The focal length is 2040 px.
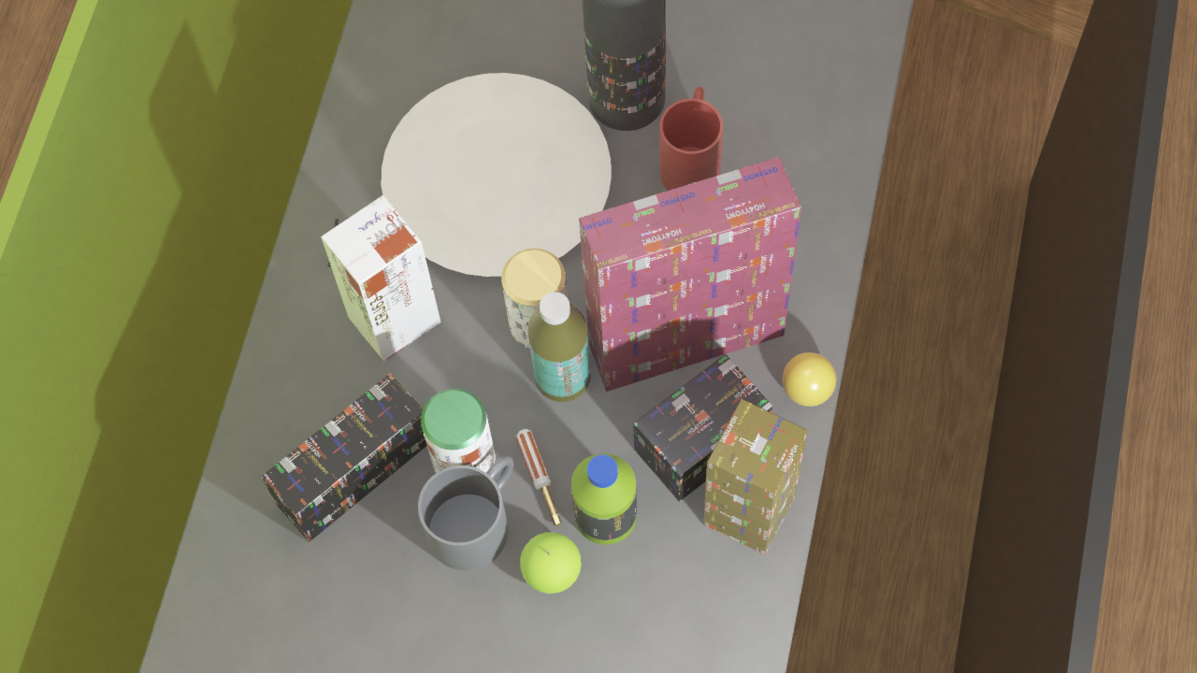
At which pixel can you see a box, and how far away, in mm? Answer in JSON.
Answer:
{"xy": [689, 272], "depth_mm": 1980}

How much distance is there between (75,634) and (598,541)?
633 mm

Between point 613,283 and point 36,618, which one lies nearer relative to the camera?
point 613,283

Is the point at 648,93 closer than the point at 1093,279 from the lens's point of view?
No

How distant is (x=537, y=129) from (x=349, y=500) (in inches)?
19.14

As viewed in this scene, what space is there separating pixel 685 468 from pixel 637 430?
0.067 meters

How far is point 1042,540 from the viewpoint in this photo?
82.89 inches

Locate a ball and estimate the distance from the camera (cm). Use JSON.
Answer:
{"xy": [809, 379], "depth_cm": 212.5}

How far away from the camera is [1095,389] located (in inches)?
75.51

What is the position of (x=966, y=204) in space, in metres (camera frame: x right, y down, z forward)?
(0.564, -0.203, 3.131)

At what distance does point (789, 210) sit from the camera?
1.930m

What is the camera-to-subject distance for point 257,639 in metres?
2.086

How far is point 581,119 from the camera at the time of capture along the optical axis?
230.6 centimetres

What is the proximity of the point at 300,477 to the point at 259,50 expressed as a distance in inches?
28.32

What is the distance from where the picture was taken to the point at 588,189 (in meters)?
2.271

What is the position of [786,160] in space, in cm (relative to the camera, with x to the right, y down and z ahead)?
(21.1, -19.8, 229.2)

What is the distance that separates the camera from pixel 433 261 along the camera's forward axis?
88.09 inches

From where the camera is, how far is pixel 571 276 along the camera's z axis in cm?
224.1
